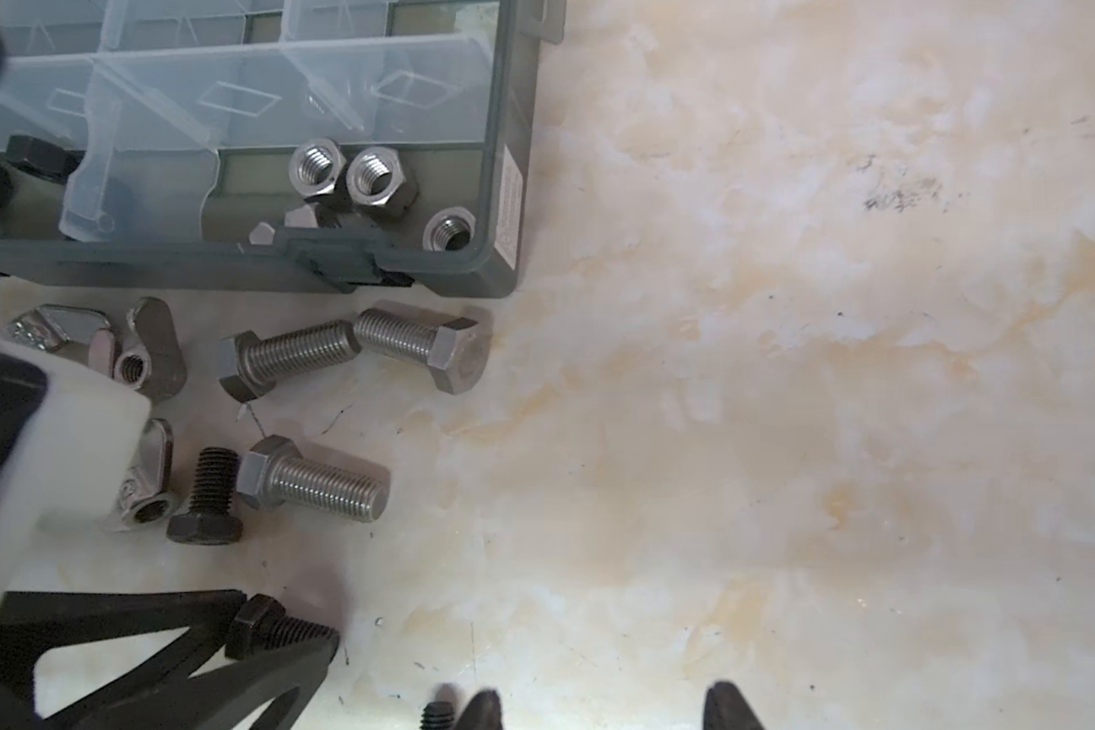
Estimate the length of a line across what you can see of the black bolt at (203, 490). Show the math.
True size ≈ 3.5 cm
Edges: (203, 449), (203, 544)
Apparent size = 544 − 449 = 95 px
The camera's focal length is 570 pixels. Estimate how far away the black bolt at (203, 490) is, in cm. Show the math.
Depth = focal length × true size ÷ apparent size = 570 × 3.5 ÷ 95 = 21.0 cm
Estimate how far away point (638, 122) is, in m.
0.233
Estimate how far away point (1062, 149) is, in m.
0.208
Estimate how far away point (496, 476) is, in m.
0.220
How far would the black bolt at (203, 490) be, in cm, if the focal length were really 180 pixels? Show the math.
Depth = focal length × true size ÷ apparent size = 180 × 3.5 ÷ 95 = 6.6 cm
